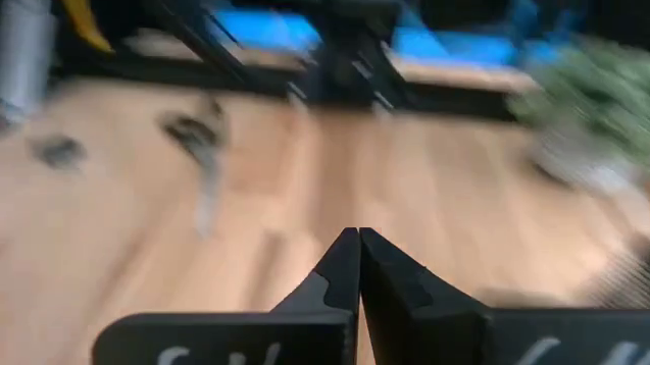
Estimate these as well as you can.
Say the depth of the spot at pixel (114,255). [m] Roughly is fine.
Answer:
0.25 m
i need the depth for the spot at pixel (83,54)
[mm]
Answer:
433 mm
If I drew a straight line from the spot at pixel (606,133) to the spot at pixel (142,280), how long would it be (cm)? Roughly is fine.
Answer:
38 cm
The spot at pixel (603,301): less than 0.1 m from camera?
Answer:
no
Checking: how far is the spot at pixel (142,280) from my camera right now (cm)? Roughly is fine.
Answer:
23 cm
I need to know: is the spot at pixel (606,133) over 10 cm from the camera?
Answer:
yes
